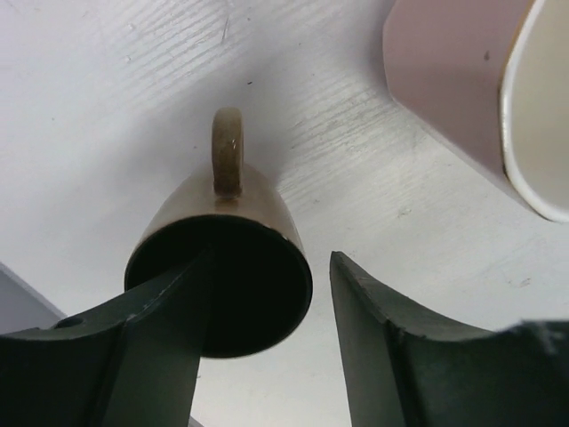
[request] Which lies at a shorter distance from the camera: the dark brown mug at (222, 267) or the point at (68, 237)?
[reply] dark brown mug at (222, 267)
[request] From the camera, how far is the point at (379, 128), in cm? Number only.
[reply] 18.9
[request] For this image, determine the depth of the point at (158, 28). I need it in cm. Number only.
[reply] 15.9
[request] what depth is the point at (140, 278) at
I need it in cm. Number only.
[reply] 12.9
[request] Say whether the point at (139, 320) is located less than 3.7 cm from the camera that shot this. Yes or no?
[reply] No
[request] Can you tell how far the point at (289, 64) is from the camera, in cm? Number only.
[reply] 17.1
